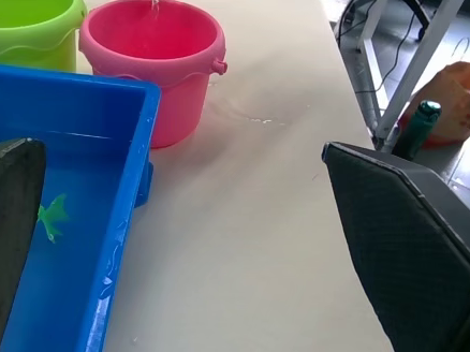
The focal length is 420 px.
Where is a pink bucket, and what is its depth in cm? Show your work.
Location: (171, 47)
Opposite edges: (118, 0), (202, 106)
Size in pixels = sqrt((202 - 118)^2 + (106 - 0)^2) = 135 px
True size: about 11.8 cm
Distance = focal length * true size / size in pixels = 420 * 11.8 / 135 = 36.7 cm
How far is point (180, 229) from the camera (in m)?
0.297
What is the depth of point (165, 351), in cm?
23.0
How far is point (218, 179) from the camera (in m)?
0.339
